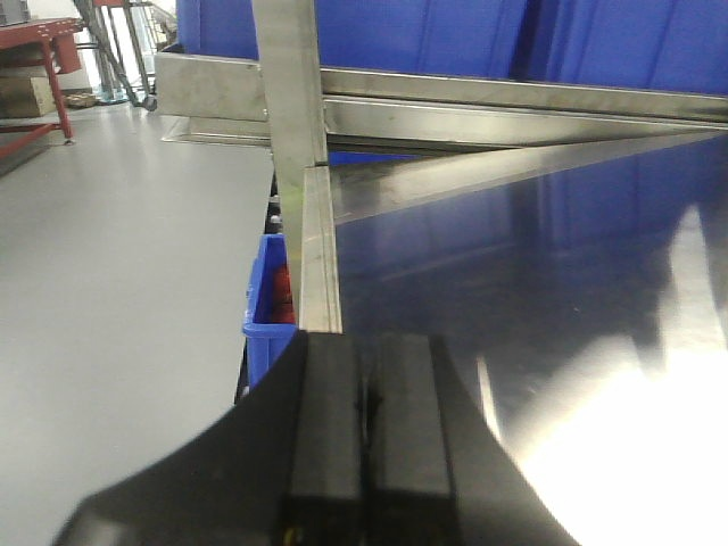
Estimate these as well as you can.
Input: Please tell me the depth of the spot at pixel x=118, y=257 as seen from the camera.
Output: 82 inches.
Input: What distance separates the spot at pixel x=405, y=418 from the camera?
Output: 3 inches.
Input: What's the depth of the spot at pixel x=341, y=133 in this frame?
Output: 25 inches.
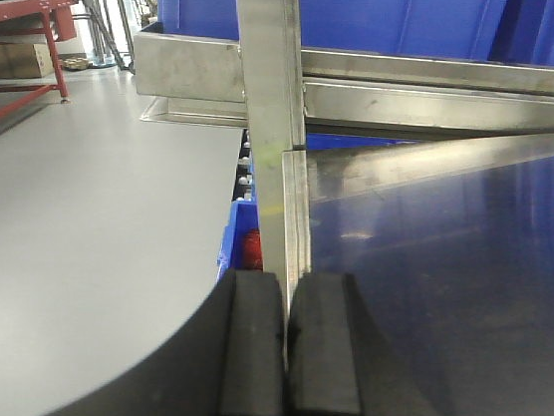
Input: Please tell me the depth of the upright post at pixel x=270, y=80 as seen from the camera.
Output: 21 inches.
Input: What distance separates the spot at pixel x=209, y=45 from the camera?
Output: 22 inches.
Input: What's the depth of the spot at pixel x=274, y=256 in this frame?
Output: 20 inches.
